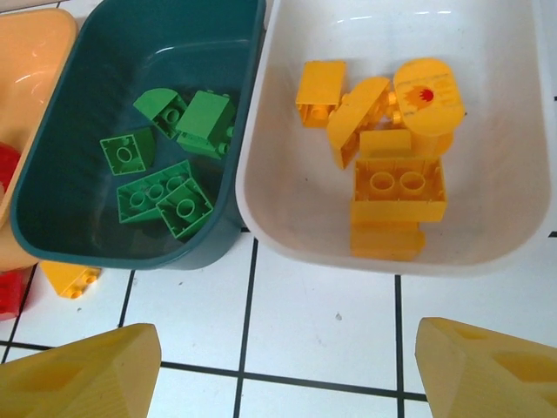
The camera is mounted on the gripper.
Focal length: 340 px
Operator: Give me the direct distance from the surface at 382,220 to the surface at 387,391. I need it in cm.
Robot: Somewhere around 10.2 cm.
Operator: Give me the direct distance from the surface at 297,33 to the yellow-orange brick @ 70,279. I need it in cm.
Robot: Somewhere around 26.4 cm.
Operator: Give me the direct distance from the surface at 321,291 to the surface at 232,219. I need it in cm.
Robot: Somewhere around 7.7 cm.
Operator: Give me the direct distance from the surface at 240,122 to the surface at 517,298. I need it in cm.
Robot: Somewhere around 19.8 cm.
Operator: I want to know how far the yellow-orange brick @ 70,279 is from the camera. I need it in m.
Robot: Maybe 0.265 m.
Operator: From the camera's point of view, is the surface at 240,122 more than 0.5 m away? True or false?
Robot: false
